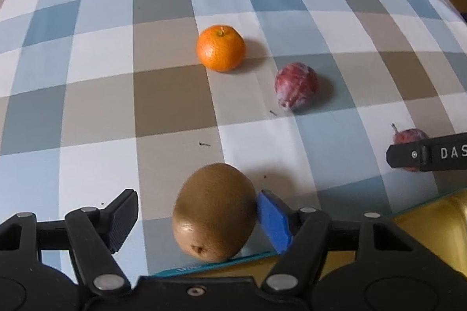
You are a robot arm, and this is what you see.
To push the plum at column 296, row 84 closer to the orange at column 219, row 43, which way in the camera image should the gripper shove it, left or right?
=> left
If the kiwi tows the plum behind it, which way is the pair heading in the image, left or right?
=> left
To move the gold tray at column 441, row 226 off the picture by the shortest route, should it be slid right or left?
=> right
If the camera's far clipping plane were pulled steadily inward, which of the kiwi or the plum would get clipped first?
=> the plum
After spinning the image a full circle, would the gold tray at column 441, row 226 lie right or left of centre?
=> right
